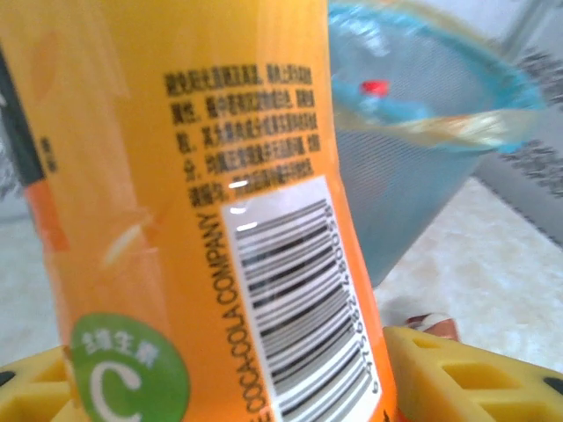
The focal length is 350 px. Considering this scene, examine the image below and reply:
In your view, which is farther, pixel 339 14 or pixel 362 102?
pixel 339 14

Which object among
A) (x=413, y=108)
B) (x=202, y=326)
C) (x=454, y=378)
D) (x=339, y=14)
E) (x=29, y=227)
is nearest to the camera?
(x=202, y=326)

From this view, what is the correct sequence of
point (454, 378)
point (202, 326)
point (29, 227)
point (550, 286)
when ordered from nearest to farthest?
point (202, 326) < point (454, 378) < point (29, 227) < point (550, 286)

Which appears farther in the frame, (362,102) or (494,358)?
(362,102)

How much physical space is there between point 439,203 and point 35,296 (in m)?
0.448

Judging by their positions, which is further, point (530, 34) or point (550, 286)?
point (530, 34)

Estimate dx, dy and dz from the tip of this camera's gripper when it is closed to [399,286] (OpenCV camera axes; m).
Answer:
(0.177, 0.069, 0.400)

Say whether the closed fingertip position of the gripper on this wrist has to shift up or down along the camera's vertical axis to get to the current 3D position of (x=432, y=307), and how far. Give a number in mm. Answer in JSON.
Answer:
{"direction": "down", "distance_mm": 95}

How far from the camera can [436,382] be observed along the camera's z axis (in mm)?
62

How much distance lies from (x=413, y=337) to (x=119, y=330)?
0.066m

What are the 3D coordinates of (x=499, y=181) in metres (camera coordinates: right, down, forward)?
(0.495, -0.072, 0.758)

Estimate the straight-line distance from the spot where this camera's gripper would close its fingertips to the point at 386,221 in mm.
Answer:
279

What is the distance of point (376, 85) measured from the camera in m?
0.396

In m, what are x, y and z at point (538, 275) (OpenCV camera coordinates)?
(0.430, 0.101, 0.559)

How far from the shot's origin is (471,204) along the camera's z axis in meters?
0.666

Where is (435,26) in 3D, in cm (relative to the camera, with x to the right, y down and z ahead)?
(19.1, -22.4, 41.0)

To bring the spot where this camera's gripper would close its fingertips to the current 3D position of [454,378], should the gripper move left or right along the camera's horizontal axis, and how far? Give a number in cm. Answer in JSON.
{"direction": "right", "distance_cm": 3.6}

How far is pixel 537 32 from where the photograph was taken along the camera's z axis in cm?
64.1

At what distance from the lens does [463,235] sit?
598mm

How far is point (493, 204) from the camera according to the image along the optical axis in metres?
0.680

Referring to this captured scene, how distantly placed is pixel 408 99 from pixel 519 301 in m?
0.345

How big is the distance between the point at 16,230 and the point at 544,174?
2.974 ft

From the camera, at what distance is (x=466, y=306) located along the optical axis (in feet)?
1.601

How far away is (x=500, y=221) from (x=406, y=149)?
49.9 centimetres

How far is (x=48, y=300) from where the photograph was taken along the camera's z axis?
15.26 inches

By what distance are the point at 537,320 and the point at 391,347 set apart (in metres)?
0.554

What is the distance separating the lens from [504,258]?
0.574 metres
